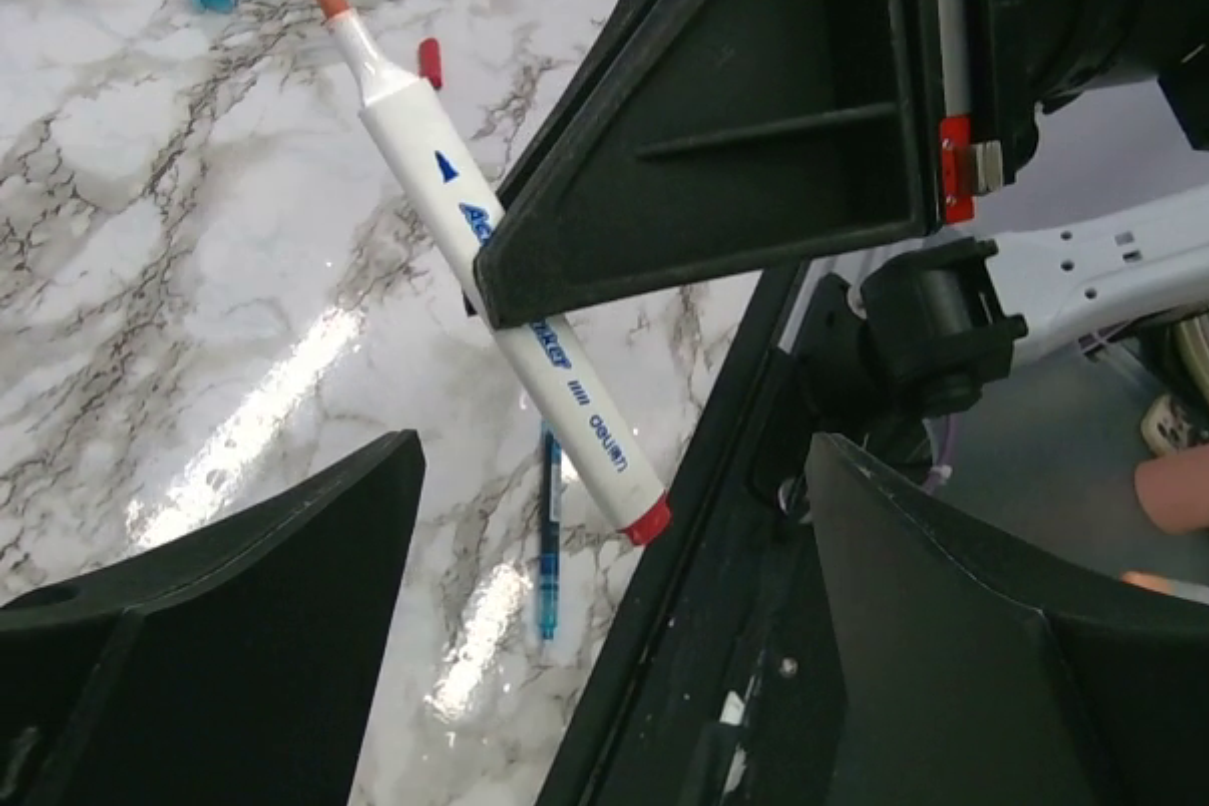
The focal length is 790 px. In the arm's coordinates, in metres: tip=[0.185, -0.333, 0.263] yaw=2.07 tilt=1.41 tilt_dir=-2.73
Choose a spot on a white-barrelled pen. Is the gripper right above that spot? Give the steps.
White-barrelled pen: at (412, 131)
Spot straight below the gripper: (613, 451)
Gap right in the image ≈ -0.050 m
Gap up in the image ≈ 0.033 m
Image right, in the arm's axes = (cos(yaw), sin(yaw)) = (cos(2.07), sin(2.07)) = (-0.479, 0.878)
Image up, in the arm's axes = (-sin(yaw), cos(yaw)) = (-0.878, -0.479)
Move = gap right × image right + gap up × image up = -0.050 × (-0.479, 0.878) + 0.033 × (-0.878, -0.479) = (-0.005, -0.060) m
Target = tip + move = (0.185, -0.333) + (-0.005, -0.060) = (0.180, -0.393) m
Distance to move = √((-0.005)² + (-0.060)²) = 0.060 m
Lined up (within 0.02 m)? 0.060 ≥ 0.02, so no
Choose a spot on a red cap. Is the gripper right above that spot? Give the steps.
Red cap: at (648, 528)
Spot straight below the gripper: (613, 451)
Gap right in the image ≈ 0.009 m
Gap up in the image ≈ -0.013 m
Image right, in the arm's axes = (cos(yaw), sin(yaw)) = (cos(2.07), sin(2.07)) = (-0.479, 0.878)
Image up, in the arm's axes = (-sin(yaw), cos(yaw)) = (-0.878, -0.479)
Move = gap right × image right + gap up × image up = 0.009 × (-0.479, 0.878) + (-0.013) × (-0.878, -0.479) = (0.007, 0.014) m
Target = tip + move = (0.185, -0.333) + (0.007, 0.014) = (0.192, -0.319) m
Distance to move = √(0.007² + 0.014²) = 0.016 m
Lined up (within 0.02 m)? 0.016 < 0.02, so yes
